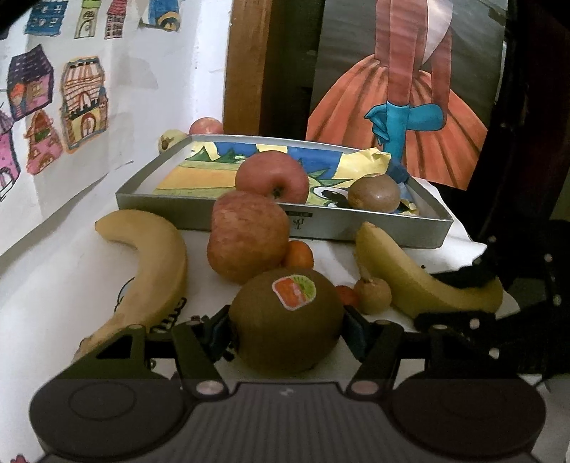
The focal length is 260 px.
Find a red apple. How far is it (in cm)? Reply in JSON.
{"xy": [271, 174], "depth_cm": 22.5}
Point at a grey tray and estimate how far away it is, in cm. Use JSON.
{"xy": [319, 222], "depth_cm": 23.7}
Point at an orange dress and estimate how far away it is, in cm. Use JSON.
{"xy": [444, 156], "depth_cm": 71.0}
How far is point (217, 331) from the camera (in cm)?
11.4
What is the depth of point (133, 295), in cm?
14.5
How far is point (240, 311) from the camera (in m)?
0.13
